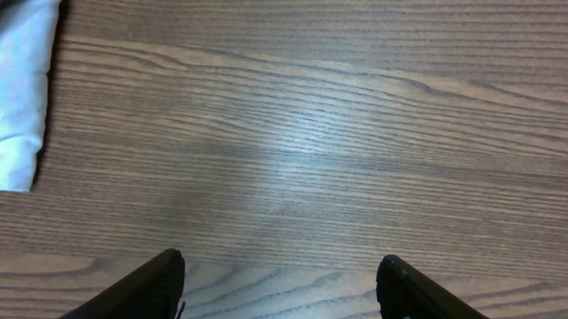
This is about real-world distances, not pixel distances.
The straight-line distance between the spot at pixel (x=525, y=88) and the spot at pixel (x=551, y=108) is 2.9 centimeters.
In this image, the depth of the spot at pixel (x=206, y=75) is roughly 22.8 centimeters.
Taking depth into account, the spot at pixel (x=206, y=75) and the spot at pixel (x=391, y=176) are 16.5 centimeters apart.
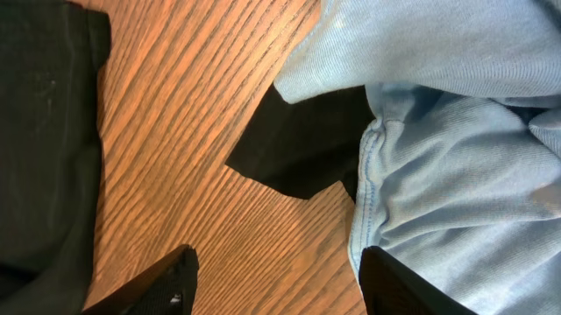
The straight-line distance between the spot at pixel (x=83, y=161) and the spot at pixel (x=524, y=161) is 26.8 centimeters.
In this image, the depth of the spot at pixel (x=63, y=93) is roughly 19.9 centimeters.
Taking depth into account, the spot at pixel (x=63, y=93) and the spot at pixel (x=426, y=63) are 22.7 centimeters apart.
